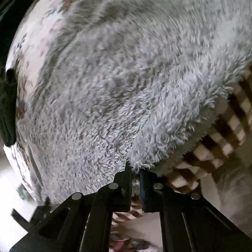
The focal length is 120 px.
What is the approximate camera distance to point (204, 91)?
2.81 inches

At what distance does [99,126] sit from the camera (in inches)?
5.00

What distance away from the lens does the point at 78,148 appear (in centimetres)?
14.5

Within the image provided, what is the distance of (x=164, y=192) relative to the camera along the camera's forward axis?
0.209ft

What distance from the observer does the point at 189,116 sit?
7.9 centimetres

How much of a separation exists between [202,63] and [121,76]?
0.074 metres

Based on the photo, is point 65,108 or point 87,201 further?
point 65,108

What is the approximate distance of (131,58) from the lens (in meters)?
0.101

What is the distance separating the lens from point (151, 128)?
97mm

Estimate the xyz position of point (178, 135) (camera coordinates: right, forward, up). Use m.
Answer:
(0.040, 0.085, -0.007)

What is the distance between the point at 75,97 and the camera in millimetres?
133

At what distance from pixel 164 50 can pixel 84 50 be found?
94 millimetres

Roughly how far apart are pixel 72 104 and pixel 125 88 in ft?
0.237

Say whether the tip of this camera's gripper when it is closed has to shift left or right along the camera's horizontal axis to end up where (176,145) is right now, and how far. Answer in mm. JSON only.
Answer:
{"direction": "right", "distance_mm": 28}

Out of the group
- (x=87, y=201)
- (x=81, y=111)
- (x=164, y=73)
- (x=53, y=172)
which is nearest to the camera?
(x=87, y=201)

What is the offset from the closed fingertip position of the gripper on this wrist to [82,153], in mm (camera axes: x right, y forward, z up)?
(-67, 15, 8)

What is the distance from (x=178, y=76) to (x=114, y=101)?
0.211ft

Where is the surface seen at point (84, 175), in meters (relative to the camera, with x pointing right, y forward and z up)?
(-0.059, 0.149, -0.067)

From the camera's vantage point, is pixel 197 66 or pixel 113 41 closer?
pixel 197 66

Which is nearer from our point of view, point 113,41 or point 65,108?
point 113,41

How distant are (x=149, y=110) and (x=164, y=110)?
0.050 ft

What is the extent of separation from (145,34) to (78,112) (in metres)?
0.113

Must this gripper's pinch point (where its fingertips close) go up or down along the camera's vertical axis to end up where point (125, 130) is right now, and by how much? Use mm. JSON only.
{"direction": "up", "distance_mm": 37}

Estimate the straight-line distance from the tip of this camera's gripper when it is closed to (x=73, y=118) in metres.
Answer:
0.094

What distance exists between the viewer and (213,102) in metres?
0.071

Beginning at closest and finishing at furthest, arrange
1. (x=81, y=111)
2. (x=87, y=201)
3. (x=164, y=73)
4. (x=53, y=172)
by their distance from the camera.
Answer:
(x=87, y=201)
(x=164, y=73)
(x=81, y=111)
(x=53, y=172)

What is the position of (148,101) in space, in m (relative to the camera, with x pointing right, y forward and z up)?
(0.020, 0.102, 0.022)
